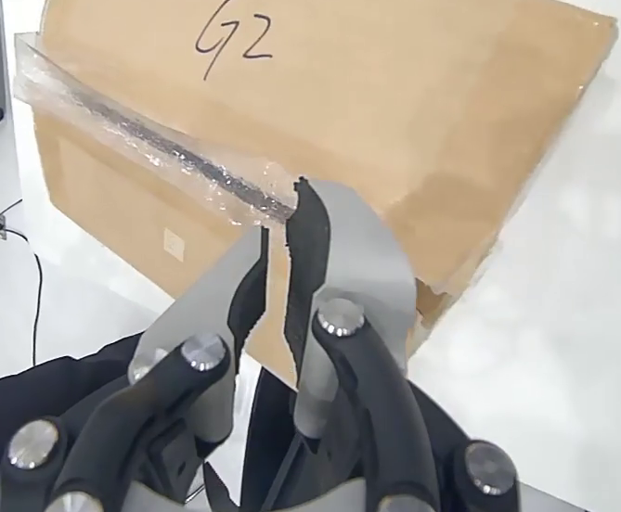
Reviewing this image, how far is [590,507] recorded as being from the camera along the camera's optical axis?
0.394 m

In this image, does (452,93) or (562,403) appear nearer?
(452,93)

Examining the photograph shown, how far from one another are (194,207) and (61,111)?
124 millimetres

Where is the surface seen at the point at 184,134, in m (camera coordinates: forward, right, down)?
(0.237, -0.073, -0.067)

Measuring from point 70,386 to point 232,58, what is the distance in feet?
3.127

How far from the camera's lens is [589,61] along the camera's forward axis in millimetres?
166

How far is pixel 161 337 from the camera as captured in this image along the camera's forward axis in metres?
0.096

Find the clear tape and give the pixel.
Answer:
(165, 144)

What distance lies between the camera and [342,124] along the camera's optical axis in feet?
0.675

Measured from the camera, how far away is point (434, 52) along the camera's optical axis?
186 millimetres

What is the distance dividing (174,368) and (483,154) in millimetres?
151

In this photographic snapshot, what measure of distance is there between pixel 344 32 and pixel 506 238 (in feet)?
0.752

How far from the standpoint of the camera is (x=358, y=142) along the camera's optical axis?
20.4 cm

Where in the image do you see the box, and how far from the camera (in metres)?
(348,54), 0.200 metres

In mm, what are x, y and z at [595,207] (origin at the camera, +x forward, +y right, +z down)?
(327, 197, -34)

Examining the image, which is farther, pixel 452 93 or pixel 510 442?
pixel 510 442

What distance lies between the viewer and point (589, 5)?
289 mm

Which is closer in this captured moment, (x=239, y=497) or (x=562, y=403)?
(x=562, y=403)

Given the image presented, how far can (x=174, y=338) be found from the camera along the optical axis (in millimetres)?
96
